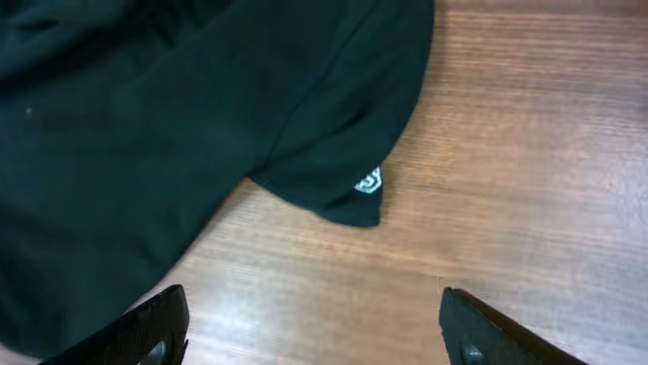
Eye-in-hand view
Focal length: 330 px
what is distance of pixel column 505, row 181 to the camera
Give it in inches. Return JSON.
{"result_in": 7.2}
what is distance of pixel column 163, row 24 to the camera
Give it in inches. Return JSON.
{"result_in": 8.3}
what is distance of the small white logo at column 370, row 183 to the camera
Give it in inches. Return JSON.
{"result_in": 7.7}
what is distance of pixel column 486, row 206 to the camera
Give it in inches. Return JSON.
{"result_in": 7.4}
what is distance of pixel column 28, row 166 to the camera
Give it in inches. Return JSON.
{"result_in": 9.8}
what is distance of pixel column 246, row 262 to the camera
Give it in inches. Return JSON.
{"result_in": 8.9}
